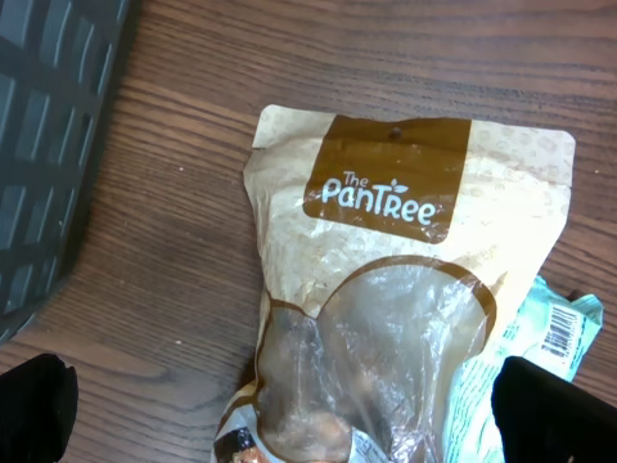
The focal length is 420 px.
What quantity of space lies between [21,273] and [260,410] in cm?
13.5

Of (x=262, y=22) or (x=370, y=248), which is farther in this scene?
(x=262, y=22)

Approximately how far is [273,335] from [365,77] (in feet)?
0.50

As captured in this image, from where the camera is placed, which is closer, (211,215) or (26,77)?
(26,77)

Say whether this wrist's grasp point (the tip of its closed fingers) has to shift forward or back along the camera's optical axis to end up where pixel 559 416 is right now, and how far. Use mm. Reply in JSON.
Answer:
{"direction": "back", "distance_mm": 18}

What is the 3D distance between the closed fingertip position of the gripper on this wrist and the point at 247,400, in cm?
14.7

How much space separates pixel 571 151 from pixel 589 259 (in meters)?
0.09

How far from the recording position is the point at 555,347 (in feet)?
0.74

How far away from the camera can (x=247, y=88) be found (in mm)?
244

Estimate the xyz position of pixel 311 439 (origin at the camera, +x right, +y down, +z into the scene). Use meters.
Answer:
(0.001, 0.104, 0.208)

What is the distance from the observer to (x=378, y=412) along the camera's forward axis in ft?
0.63

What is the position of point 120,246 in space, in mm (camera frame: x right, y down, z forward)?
(-116, 9, 248)

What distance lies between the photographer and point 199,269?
249mm

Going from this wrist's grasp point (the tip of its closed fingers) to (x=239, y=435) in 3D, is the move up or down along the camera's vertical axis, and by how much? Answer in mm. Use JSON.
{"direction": "down", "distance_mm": 79}

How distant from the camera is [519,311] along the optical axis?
0.747 feet

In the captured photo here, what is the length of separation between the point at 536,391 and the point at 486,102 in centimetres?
20.2

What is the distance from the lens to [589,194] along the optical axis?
0.25m

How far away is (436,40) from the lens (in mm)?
244

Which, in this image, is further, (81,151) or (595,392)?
(595,392)

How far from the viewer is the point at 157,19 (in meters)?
0.24

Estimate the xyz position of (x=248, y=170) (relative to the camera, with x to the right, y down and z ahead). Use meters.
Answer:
(-0.034, -0.034, 0.234)

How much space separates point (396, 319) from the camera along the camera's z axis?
0.640 ft

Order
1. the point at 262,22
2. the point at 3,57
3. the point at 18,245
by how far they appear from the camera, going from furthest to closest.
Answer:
the point at 262,22 → the point at 18,245 → the point at 3,57

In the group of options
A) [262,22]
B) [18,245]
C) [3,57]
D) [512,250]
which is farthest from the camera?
[262,22]

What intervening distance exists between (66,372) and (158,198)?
0.17 metres

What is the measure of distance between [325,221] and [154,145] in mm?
117

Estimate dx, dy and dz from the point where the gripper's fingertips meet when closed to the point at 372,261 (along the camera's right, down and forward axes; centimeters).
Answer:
(3.9, -2.0, 10.7)
